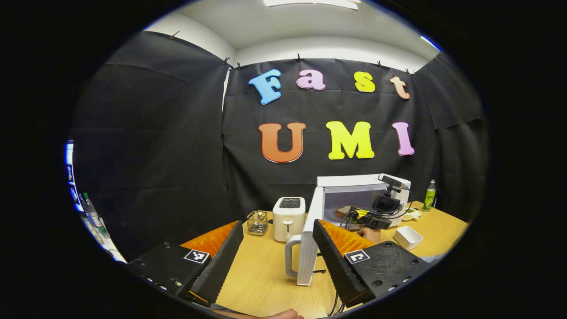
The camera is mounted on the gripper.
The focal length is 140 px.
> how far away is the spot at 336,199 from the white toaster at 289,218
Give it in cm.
approx. 19.7cm
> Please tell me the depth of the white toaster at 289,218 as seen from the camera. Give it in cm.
approx. 45.4cm
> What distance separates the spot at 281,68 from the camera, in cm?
approx. 91.2cm
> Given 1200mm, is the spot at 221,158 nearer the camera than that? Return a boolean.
true
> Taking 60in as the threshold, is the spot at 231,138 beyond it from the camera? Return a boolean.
false
